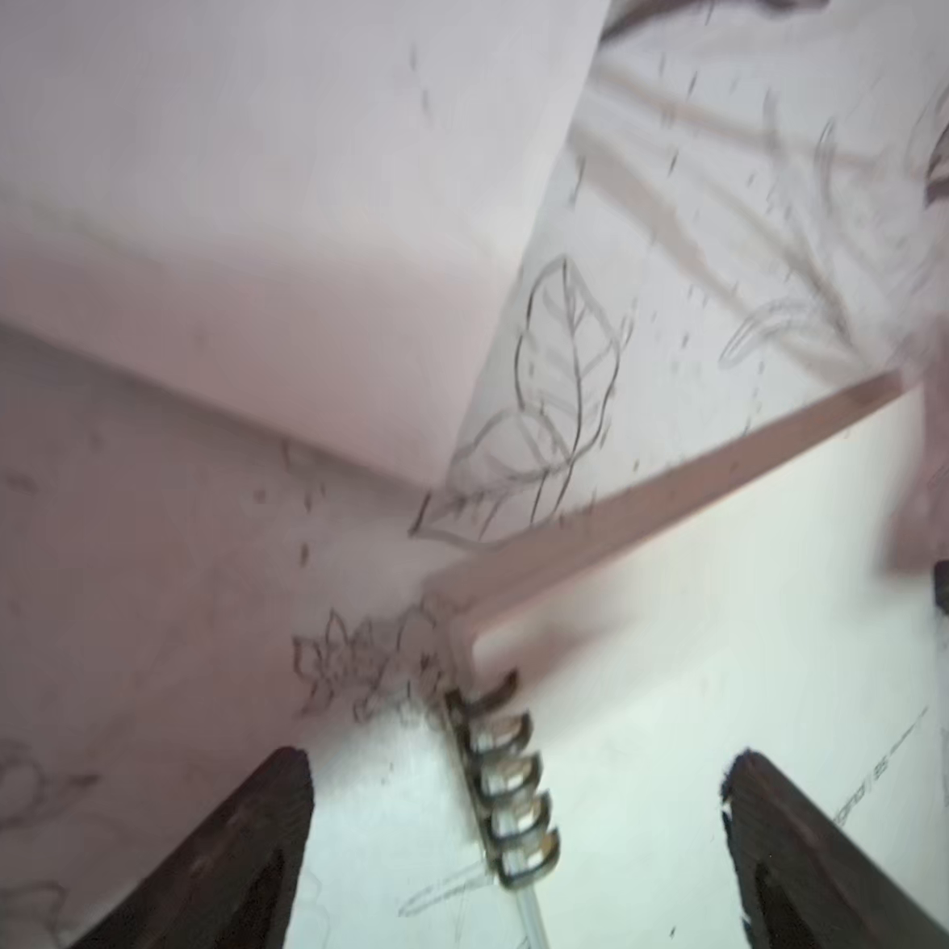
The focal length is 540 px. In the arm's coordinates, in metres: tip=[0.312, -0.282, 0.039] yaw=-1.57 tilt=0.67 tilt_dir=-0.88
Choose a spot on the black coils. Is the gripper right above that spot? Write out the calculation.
Black coils: at (510, 796)
Going straight down, the gripper lands at: (469, 725)
Error right in the image ≈ 0.009 m
Error up in the image ≈ -0.017 m
Image right, in the arm's axes = (cos(yaw), sin(yaw)) = (cos(-1.57), sin(-1.57)) = (0.001, -1.000)
Image up, in the arm's axes = (-sin(yaw), cos(yaw)) = (1.000, 0.001)
Move = error right × image right + error up × image up = 0.009 × (0.001, -1.000) + (-0.017) × (1.000, 0.001) = (-0.017, -0.009) m
Goal = tip + move = (0.312, -0.282) + (-0.017, -0.009) = (0.295, -0.291) m
Distance to move = √((-0.017)² + (-0.009)²) = 0.019 m
Lined up (within 0.02 m)? 0.019 < 0.02, so yes
